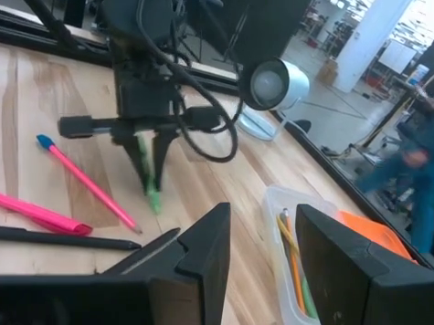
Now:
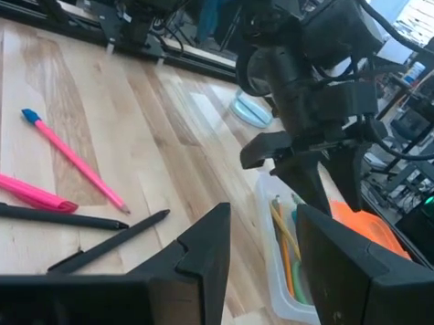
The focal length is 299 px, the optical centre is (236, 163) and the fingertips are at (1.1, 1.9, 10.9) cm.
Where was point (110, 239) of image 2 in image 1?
[124, 260]
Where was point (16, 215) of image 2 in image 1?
[36, 240]
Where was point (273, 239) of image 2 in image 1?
[282, 253]
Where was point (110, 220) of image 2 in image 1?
[123, 241]
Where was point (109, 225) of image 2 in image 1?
[122, 245]
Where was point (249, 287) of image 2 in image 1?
[260, 302]
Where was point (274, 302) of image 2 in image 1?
[284, 317]
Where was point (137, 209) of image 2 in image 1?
[149, 229]
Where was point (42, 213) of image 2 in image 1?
[59, 236]
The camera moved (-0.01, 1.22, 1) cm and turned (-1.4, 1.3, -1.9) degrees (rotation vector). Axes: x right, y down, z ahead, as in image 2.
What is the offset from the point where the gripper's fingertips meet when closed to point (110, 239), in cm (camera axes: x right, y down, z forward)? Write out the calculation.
Same point in image 1: (124, 260)
Lens distortion: small
Corrected for the turn = (124, 260) rotated by (1.4, -1.3, 1.9) degrees = (114, 249)
Disparity in y = 249 - 239 = 10 px
Pixels from centre = 249 - 163 = 86 px
Depth = (focal length * move down - pixels from centre * move ahead) / disparity = (299 * 1.22 - 86 * 1) / 10 = (364.78 - 86) / 10 = 278.78 / 10 = 27.9 cm
Right of the camera = (x - centre x) * depth / focal length = (110 - 236) * 27.9 / 299 = -11.8 cm
Down from the camera = (y - centre y) * depth / focal length = (239 - 163) * 27.9 / 299 = 7.1 cm
From the fingertips = (right, down, depth) - fingertips = (-11.8, 7.1, 27.9) - (1.1, 1.9, 10.9) = (-12.9, 5.2, 17.0) cm
Between the fingers? no
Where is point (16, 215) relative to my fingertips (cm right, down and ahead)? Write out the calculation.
Same point in image 1: (36, 240)
Lens distortion: small
Corrected for the turn = (36, 240) rotated by (1.4, -1.3, 1.9) degrees = (25, 227)
Disparity in y = 227 - 215 = 12 px
Pixels from centre = 227 - 163 = 64 px
Depth = (focal length * move down - pixels from centre * move ahead) / disparity = (299 * 1.22 - 64 * 1) / 12 = (364.78 - 64) / 12 = 300.78 / 12 = 25.1 cm
Right of the camera ≈ -18.7 cm
Down from the camera ≈ 4.4 cm
From the fingertips = (right, down, depth) - fingertips = (-18.7, 4.4, 25.1) - (1.1, 1.9, 10.9) = (-19.8, 2.5, 14.2) cm
Between the fingers? no
